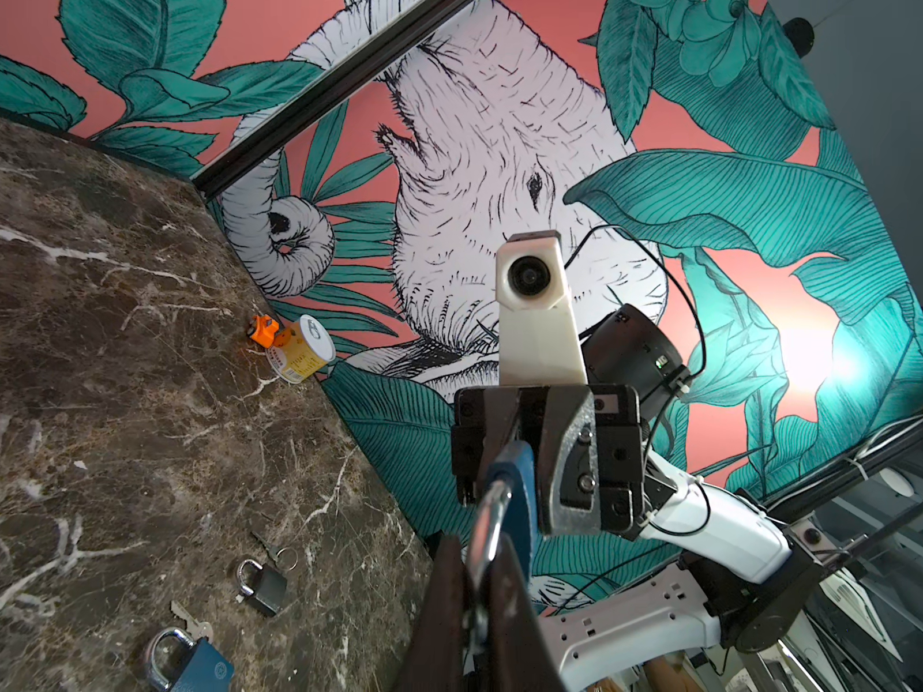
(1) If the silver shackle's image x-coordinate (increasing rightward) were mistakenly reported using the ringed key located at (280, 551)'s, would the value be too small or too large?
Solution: too small
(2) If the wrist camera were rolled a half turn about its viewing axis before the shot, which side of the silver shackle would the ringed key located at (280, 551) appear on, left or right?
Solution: right
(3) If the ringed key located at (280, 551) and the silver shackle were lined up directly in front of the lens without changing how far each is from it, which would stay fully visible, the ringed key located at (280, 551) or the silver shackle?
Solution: the silver shackle
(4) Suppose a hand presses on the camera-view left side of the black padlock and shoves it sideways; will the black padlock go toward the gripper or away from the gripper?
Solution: toward the gripper
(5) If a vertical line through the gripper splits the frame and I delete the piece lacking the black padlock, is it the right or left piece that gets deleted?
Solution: right
